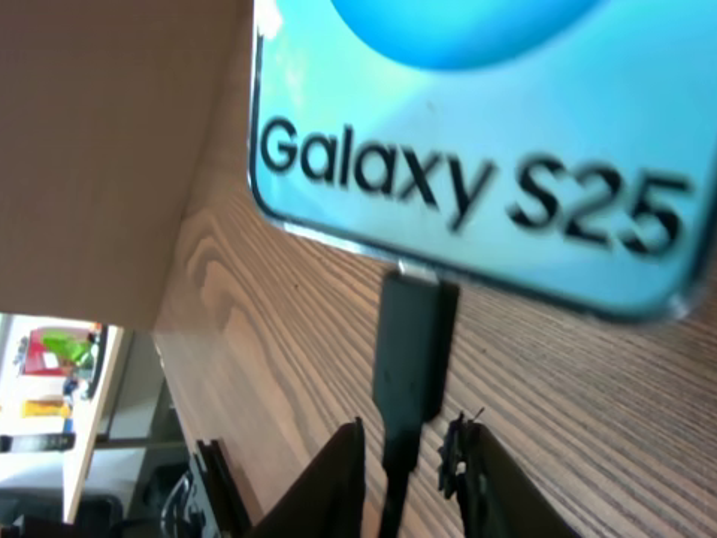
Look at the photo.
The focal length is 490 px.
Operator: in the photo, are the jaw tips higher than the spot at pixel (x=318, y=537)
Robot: yes
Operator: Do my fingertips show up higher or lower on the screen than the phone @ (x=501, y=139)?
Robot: lower
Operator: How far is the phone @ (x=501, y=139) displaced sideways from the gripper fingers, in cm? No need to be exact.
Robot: right 1 cm
